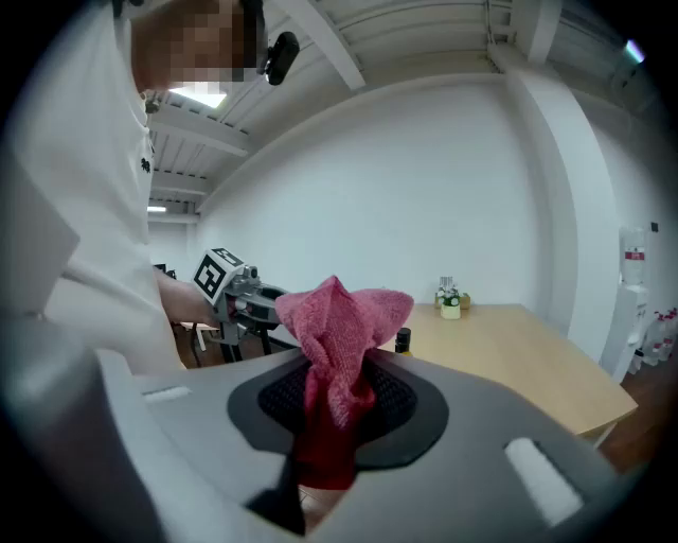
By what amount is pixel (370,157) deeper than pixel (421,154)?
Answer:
roughly 18.8 cm
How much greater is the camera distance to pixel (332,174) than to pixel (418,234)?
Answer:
roughly 28.2 cm
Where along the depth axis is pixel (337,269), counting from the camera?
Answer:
roughly 139.9 cm
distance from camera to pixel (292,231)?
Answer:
roughly 161.8 cm
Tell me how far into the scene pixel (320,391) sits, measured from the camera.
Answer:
roughly 7.9 cm
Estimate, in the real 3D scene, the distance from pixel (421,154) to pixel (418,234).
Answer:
roughly 61.8 cm
